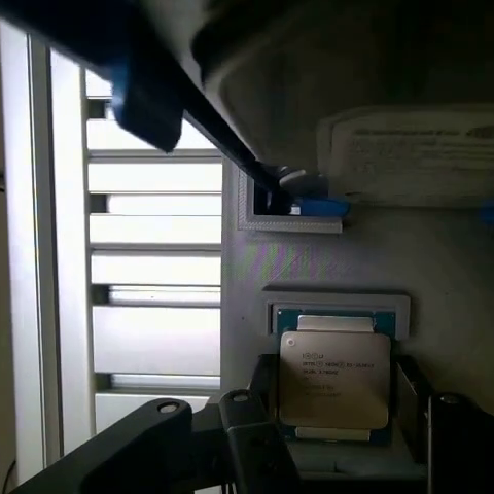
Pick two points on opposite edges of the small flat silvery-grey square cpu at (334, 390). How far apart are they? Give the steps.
Actual size: about 3.4 cm
Edges: (333, 427), (336, 333)
Size in pixels = sqrt((336 - 333)^2 + (427 - 333)^2) = 94 px
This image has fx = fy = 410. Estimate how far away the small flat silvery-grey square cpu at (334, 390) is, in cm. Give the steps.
Depth = focal length * actual size / size in pixels = 410 * 3.4 / 94 = 14.8 cm
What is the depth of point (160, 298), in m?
0.176
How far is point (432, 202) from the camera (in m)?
0.139
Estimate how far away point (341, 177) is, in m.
0.092
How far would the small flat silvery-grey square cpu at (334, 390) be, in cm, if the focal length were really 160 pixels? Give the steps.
Depth = focal length * actual size / size in pixels = 160 * 3.4 / 94 = 5.8 cm
